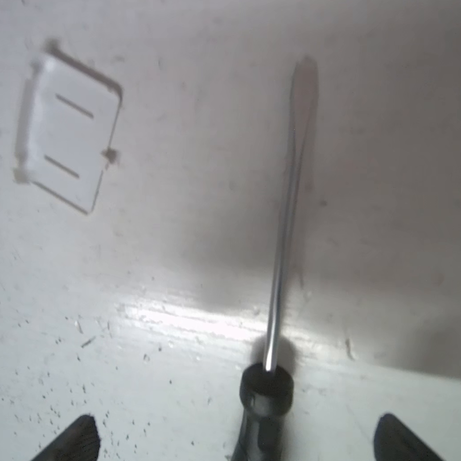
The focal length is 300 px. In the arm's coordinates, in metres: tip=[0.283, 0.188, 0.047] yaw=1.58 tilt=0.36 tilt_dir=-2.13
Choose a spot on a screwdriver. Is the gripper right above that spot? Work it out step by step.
Screwdriver: pixel (266, 388)
Where the gripper would land: (251, 384)
Error right in the image: about 0.006 m
Error up in the image: about -0.001 m
Image right, in the arm's axes = (cos(yaw), sin(yaw)) = (cos(1.58), sin(1.58)) = (-0.009, 1.000)
Image up, in the arm's axes = (-sin(yaw), cos(yaw)) = (-1.000, -0.009)
Move = error right * image right + error up * image up = 0.006 * (-0.009, 1.000) + (-0.001) * (-1.000, -0.009) = (0.001, 0.006) m
Target = tip + move = (0.283, 0.188) + (0.001, 0.006) = (0.284, 0.194) m
Length of the move = sqrt(0.001^2 + 0.006^2) = 0.006 m
Lined up (within 0.02 m)? 0.006 < 0.02, so yes
